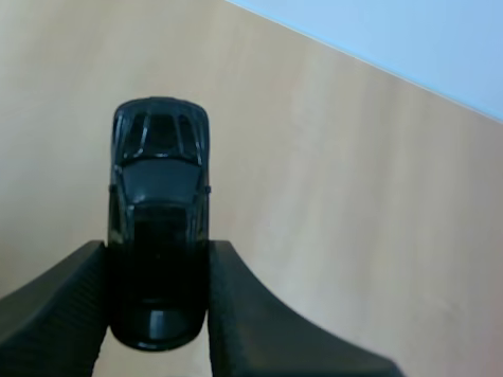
Please work out how wide the car is. Give it in meters. Leave out the unit.
0.026

Depth of the car from the viewer (meters)? Leave out the unit.
0.105

how long is the thing, the car
Give it in meters. Leave out the unit.
0.066

